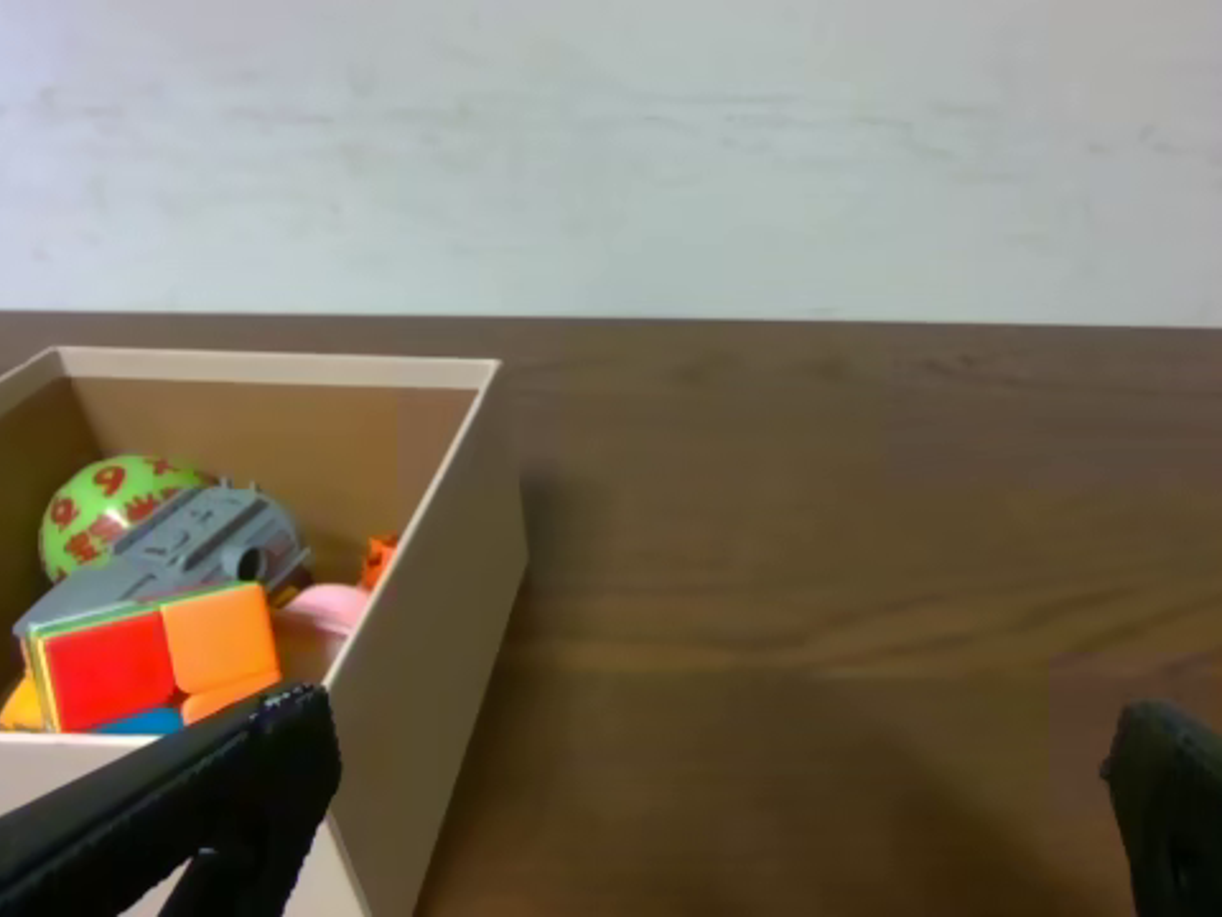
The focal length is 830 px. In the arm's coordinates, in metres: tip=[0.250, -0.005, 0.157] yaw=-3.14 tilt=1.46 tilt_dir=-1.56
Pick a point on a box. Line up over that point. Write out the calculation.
Box: pixel (362, 434)
Going straight down, the gripper lands: below the picture
Error right in the picture ~ -0.153 m
Error up in the picture ~ 0.234 m
Picture right, in the arm's axes = (cos(yaw), sin(yaw)) = (cos(-3.14), sin(-3.14)) = (-1.000, -0.002)
Picture up, in the arm's axes = (-sin(yaw), cos(yaw)) = (0.002, -1.000)
Move = error right * picture right + error up * picture up = -0.153 * (-1.000, -0.002) + 0.234 * (0.002, -1.000) = (0.153, -0.234) m
Target = tip + move = (0.250, -0.005) + (0.153, -0.234) = (0.403, -0.239) m
Distance to move = sqrt(0.153**2 + (-0.234)**2) = 0.280 m
Lined up to begin with (within 0.02 m)? 0.280 >= 0.02, so no
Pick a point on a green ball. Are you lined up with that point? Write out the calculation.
Green ball: pixel (120, 487)
Going straight down, the gripper lands: below the picture
Error right in the picture ~ -0.231 m
Error up in the picture ~ 0.193 m
Picture right, in the arm's axes = (cos(yaw), sin(yaw)) = (cos(-3.14), sin(-3.14)) = (-1.000, -0.002)
Picture up, in the arm's axes = (-sin(yaw), cos(yaw)) = (0.002, -1.000)
Move = error right * picture right + error up * picture up = -0.231 * (-1.000, -0.002) + 0.193 * (0.002, -1.000) = (0.231, -0.193) m
Target = tip + move = (0.250, -0.005) + (0.231, -0.193) = (0.481, -0.198) m
Distance to move = sqrt(0.231**2 + (-0.193)**2) = 0.301 m
Lined up (within 0.02 m)? 0.301 >= 0.02, so no
